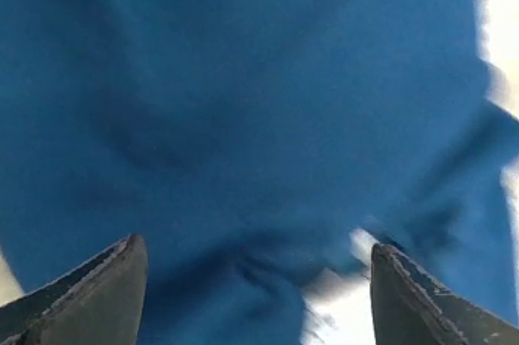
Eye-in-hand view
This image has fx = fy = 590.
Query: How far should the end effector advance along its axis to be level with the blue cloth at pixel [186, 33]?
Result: Around 9.1cm forward.
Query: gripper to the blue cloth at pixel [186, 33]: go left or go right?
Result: It's left for the blue cloth at pixel [186, 33].
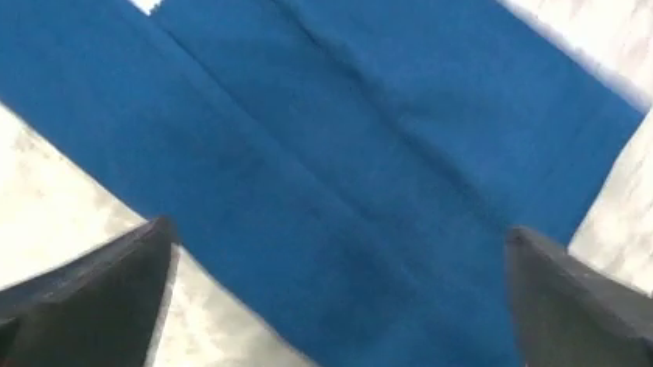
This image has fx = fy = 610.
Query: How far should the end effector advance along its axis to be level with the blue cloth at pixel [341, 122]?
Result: Around 15.2cm forward.
